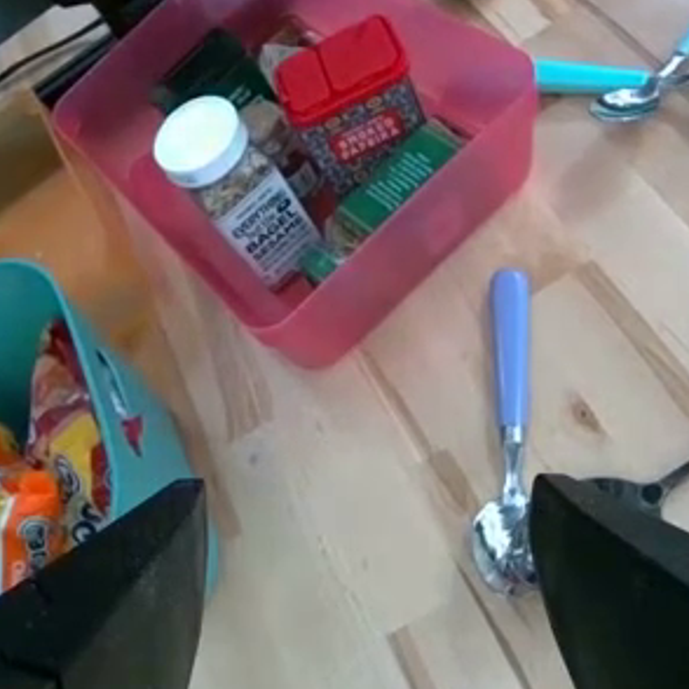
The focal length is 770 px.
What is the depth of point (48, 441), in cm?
34.2
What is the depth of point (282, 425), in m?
0.41
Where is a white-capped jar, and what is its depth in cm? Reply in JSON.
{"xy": [209, 160], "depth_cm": 34.7}
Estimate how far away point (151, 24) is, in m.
0.48
